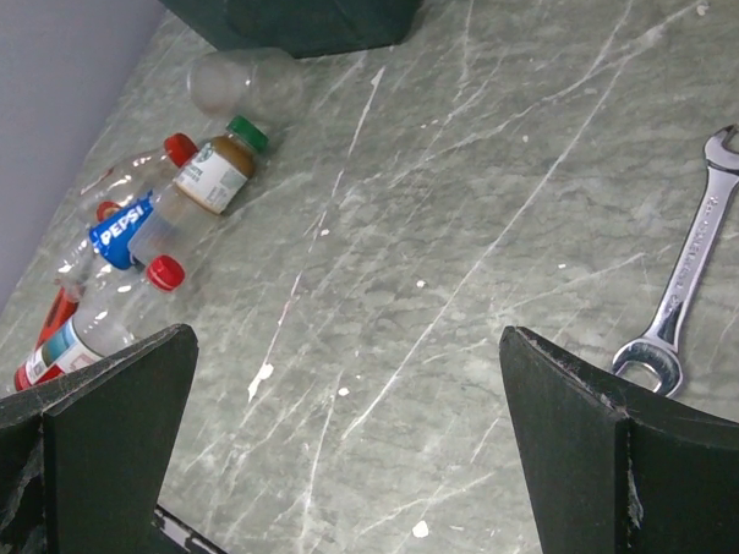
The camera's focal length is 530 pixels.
> Estimate the distance between the camera and the surface at x=723, y=290. (Unit: inches)
11.1
> In this picture, how far from the camera is the wrench at x=690, y=265, in inches?
11.5
> Next, the distance between the wrench at x=690, y=265 and the table at x=349, y=347. (Unit: inches)
8.9
> Would you say the table at x=349, y=347 sits under 30 inches away from the camera? (Y/N)
Y
> farther from camera: the surface at x=3, y=126 or the surface at x=628, y=169?
surface at x=3, y=126
> How much farther than the surface at x=401, y=208 is the surface at x=178, y=122 from the camera, in inches?
9.8
> Which one's further back, the surface at x=279, y=440 or the surface at x=16, y=153?
surface at x=16, y=153
> Could you tell me how far apart the surface at x=178, y=122 and the surface at x=3, y=126 really are, in inches?
9.9
